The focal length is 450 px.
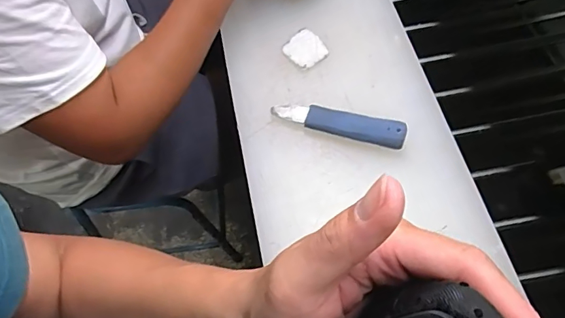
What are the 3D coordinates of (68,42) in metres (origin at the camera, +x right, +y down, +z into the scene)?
(-0.205, -0.111, 0.432)

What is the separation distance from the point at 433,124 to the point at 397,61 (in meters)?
0.10

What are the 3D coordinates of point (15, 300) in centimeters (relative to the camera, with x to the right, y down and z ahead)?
(-17.8, 9.4, 30.1)

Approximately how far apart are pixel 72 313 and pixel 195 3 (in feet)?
1.18

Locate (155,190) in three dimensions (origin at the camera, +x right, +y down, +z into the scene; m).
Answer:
(-0.208, 0.052, 0.743)

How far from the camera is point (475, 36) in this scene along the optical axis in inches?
26.14

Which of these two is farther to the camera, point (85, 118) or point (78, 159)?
point (78, 159)

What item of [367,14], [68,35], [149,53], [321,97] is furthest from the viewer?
[367,14]

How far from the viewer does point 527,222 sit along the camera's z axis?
52.4cm

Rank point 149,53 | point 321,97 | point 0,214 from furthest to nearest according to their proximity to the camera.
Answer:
point 321,97 → point 149,53 → point 0,214

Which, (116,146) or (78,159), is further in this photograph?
(78,159)

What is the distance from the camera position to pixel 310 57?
58.2cm

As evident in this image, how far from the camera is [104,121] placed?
479 millimetres

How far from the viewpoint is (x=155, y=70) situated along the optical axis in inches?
19.76

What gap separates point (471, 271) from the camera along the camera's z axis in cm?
19.1

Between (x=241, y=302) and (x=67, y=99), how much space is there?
0.970ft

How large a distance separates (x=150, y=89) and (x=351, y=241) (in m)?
0.38

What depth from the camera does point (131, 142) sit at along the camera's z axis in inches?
20.41

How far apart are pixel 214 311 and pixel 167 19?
365mm

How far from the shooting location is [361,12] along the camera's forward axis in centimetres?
62.2

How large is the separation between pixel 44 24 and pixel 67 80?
0.174 feet

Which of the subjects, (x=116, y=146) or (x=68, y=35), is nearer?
(x=68, y=35)

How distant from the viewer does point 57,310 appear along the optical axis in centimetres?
35.6
